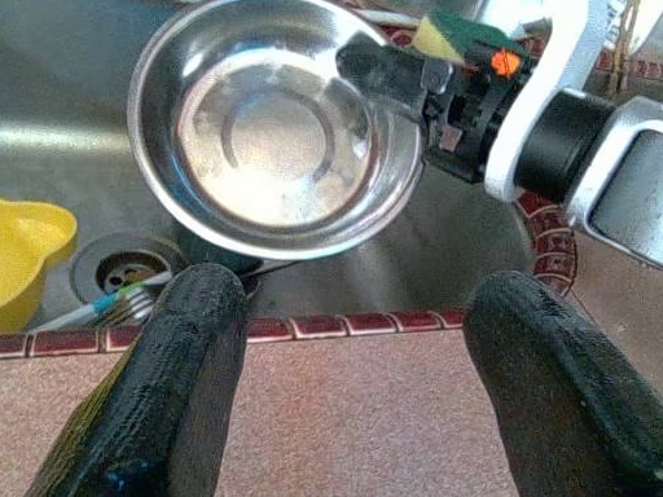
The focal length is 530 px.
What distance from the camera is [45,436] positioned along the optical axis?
12.8cm

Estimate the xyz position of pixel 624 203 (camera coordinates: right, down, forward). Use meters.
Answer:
(0.113, -0.017, 0.203)

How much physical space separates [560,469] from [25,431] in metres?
0.12

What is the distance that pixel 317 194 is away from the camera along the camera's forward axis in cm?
28.0

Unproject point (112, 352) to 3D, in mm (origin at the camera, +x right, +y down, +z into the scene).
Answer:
(-64, 31, 150)

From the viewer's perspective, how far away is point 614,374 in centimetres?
6.8

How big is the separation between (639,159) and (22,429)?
221 mm

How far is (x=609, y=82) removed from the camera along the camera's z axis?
22.90 inches

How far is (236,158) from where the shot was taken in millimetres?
275

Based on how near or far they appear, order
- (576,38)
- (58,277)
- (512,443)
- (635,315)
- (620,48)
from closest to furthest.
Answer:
1. (512,443)
2. (576,38)
3. (635,315)
4. (58,277)
5. (620,48)

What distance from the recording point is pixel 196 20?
0.26m

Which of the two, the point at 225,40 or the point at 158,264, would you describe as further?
the point at 158,264

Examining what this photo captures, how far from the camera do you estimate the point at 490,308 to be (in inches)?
3.83

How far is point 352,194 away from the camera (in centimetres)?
28.1

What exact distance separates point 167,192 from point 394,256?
0.21m

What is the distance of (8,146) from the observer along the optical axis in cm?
40.0

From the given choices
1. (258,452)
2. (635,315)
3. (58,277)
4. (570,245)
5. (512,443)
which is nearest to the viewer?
(512,443)

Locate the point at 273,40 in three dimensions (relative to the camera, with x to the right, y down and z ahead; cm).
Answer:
(-3.1, -11.3, 28.3)

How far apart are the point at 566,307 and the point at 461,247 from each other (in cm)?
25.6

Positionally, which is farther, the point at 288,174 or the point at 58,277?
the point at 58,277

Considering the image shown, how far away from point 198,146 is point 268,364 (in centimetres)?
14.9

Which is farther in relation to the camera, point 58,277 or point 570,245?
point 58,277

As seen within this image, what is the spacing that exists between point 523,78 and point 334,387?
0.499 ft
